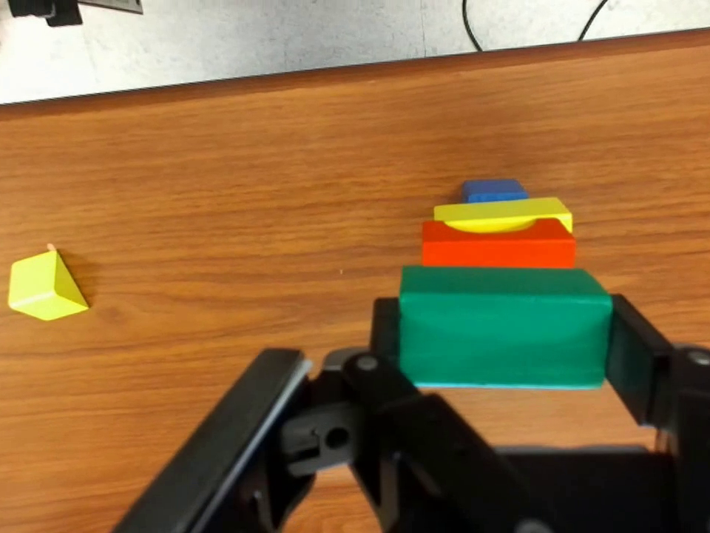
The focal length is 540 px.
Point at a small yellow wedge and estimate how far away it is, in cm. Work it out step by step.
Location: (41, 288)
Edge pixels: (23, 259), (56, 319)
Span in the image = sqrt((56 - 23)^2 + (319 - 259)^2) = 68 px
True span: about 3.9 cm
Depth = focal length * true span / span in the image = 540 * 3.9 / 68 = 31.0 cm
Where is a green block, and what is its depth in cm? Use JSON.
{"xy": [504, 337], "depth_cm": 15.3}
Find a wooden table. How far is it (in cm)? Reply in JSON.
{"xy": [234, 185], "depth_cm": 29.9}
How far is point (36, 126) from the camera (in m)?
0.290
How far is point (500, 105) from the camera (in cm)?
28.7
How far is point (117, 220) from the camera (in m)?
0.307
